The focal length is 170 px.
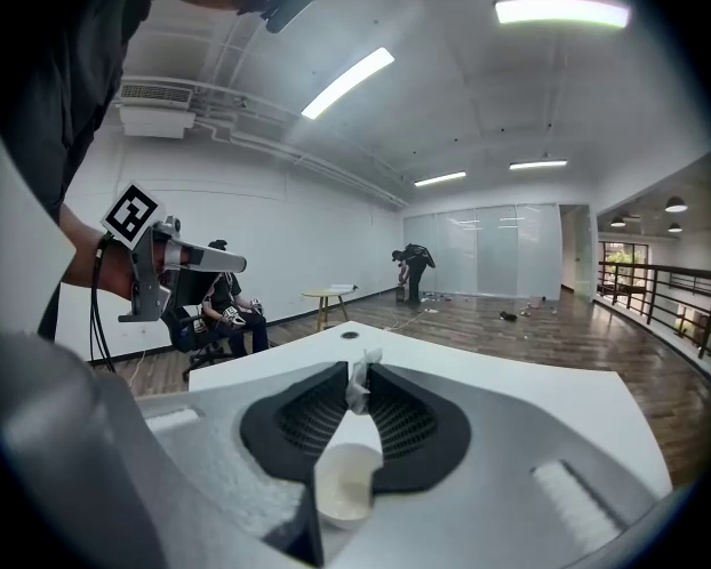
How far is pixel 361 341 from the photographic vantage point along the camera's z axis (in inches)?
20.62

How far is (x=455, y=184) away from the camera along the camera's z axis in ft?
11.614

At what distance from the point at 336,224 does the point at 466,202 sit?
121.70 inches

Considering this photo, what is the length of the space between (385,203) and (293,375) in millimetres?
4686

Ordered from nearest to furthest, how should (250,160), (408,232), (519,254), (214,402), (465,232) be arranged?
(214,402)
(250,160)
(519,254)
(465,232)
(408,232)

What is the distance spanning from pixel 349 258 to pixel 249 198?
2098mm

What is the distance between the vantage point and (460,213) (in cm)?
359.9

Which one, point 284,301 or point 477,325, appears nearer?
point 477,325

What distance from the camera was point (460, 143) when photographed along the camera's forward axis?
2569mm

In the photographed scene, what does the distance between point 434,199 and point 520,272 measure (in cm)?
268.3

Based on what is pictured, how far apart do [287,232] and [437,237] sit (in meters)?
3.506

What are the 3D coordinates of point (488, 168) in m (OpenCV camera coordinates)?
(3.033, -2.673, 2.931)

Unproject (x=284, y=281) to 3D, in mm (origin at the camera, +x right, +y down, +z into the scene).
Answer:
(-1104, -44, 2579)

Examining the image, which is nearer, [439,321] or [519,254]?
[439,321]

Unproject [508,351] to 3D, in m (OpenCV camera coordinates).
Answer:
(1.555, 0.686, 1.358)

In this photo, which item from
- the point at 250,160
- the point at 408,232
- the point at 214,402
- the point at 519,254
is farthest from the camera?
the point at 408,232

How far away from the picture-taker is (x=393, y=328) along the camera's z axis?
230.4 centimetres

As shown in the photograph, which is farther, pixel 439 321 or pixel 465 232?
pixel 465 232

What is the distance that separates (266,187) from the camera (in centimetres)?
221.3

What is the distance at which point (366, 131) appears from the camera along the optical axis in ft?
8.383

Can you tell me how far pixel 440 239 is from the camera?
4019 mm

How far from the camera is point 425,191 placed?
13.361ft

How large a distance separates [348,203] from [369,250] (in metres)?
1.159
